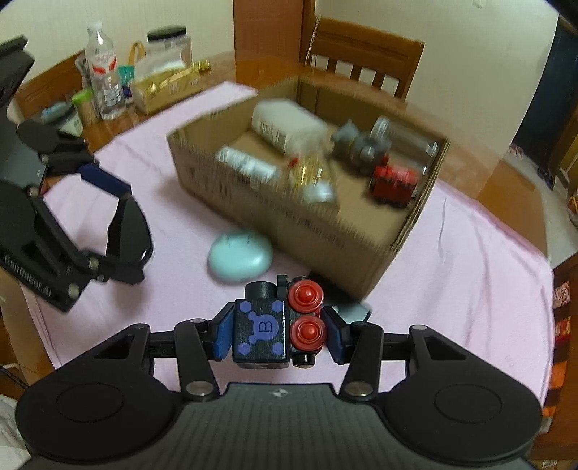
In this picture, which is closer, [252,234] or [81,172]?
[81,172]

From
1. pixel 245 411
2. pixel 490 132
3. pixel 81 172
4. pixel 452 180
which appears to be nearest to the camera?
pixel 245 411

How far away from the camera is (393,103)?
489 mm

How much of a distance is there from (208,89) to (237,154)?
30.8cm

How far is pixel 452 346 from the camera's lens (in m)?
0.072

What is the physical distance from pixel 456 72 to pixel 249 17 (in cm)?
143.3

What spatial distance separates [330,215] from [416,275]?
133 millimetres

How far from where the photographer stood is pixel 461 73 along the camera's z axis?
1221mm

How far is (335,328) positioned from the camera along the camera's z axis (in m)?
0.108

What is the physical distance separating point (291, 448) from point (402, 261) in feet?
0.837

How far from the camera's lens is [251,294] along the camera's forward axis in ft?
0.428

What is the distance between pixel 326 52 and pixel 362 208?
74.5 centimetres

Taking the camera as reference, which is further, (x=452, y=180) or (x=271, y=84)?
(x=271, y=84)

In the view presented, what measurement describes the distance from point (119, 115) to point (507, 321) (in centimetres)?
73.1

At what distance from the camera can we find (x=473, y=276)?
248 mm

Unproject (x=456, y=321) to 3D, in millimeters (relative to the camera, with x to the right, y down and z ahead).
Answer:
(175, 73, 220)

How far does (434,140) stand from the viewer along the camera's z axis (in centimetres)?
29.8

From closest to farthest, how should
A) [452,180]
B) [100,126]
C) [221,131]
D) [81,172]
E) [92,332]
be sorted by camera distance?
[81,172], [92,332], [221,131], [452,180], [100,126]

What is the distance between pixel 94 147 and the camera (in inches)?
14.79

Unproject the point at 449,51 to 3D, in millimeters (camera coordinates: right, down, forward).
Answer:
(1134, -1321, 1172)

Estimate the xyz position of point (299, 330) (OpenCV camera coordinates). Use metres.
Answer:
(0.008, 0.037, 0.118)

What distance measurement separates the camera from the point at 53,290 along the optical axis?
9.4 centimetres
